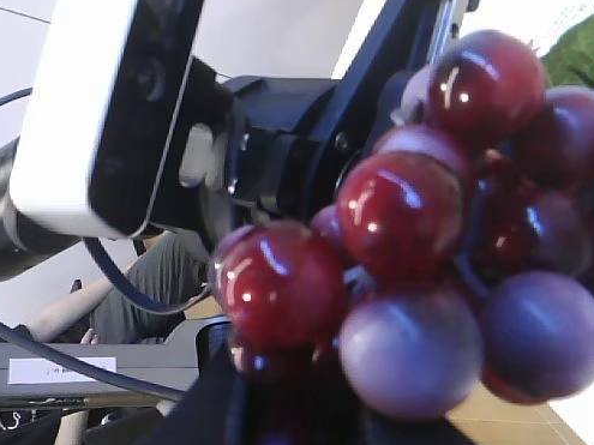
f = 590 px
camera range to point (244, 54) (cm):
111.7
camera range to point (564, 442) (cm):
118.7
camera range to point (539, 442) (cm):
124.2
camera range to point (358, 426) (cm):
8.7
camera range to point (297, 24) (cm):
109.7
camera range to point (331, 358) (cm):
10.0
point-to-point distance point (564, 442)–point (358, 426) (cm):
128.6
